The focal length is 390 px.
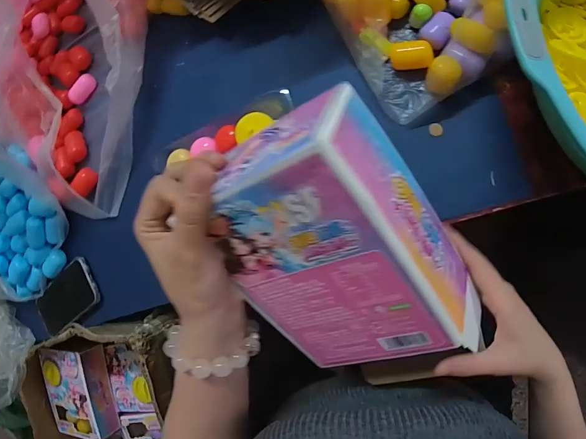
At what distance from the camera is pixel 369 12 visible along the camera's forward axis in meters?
0.354

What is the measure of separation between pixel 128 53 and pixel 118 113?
7.8 cm

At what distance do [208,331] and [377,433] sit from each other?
0.465ft

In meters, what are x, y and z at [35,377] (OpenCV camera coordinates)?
(-0.493, 0.281, 0.559)

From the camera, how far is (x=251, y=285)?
0.858 feet

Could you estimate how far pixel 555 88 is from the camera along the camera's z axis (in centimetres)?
23.4

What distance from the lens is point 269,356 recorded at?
0.509m

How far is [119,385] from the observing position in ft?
2.018

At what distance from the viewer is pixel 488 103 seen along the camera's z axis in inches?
14.45

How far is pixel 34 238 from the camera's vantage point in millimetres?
483

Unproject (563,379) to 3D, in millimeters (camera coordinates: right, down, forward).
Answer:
(239, 134, 254)

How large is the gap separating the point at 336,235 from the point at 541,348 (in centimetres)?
21.2

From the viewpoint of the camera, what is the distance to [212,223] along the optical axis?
228mm

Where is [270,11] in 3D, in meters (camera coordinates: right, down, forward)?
(-0.030, -0.263, 0.431)

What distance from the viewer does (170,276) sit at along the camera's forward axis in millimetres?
239

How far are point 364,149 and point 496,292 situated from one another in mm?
173
